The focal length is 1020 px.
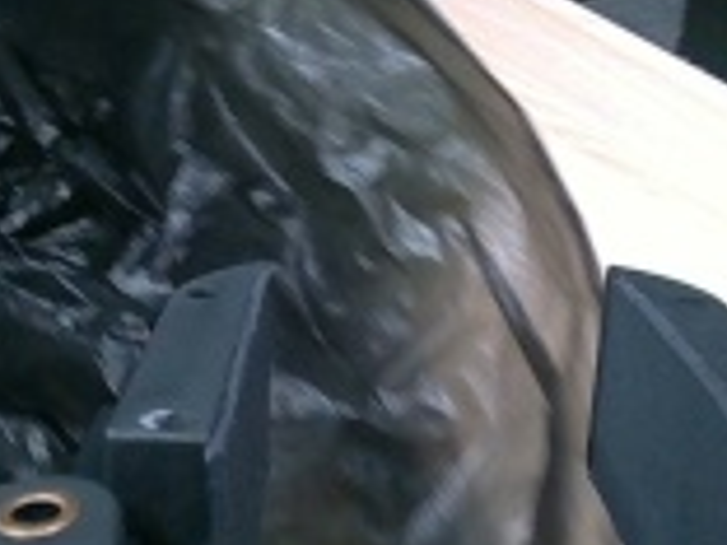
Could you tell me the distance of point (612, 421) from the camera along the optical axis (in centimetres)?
9.9

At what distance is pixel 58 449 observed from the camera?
192mm

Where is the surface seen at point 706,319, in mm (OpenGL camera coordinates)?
(30, -4, -90)

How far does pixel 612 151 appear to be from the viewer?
0.592 m

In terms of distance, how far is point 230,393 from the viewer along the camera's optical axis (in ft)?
0.251

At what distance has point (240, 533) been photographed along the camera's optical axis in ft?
0.257

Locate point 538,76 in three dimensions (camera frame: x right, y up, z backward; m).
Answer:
(0.113, 0.128, -0.665)

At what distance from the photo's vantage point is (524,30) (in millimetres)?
716

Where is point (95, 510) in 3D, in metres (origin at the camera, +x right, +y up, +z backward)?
(-0.018, -0.016, -0.067)

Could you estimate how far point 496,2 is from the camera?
2.476 feet

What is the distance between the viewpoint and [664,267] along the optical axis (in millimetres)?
510

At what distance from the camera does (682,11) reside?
1798 millimetres
